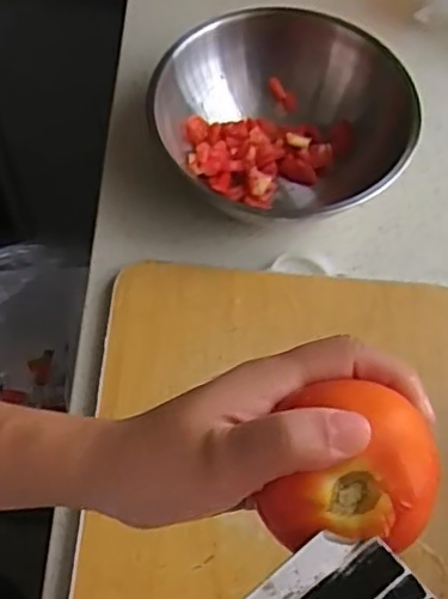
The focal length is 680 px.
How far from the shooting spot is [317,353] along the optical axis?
25.4 cm

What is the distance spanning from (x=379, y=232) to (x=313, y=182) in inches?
3.04

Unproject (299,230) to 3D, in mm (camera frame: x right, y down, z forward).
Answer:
(65, -58, 613)

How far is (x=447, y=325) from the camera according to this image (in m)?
0.568

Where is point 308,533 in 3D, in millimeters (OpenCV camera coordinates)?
(29, 80, 227)

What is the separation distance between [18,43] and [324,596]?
1016mm

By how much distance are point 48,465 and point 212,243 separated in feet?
1.251

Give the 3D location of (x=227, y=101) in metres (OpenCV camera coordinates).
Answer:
(0.002, -0.181, 0.668)

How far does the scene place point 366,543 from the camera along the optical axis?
225mm

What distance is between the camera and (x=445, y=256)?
0.625 m

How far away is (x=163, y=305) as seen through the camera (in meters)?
0.581

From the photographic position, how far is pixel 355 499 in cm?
23.0

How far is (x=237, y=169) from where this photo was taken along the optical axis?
62.9 centimetres

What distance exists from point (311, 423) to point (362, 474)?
2.7cm

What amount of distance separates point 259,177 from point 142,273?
0.141 meters

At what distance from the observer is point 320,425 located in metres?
0.219

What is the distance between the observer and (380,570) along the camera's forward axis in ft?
0.727
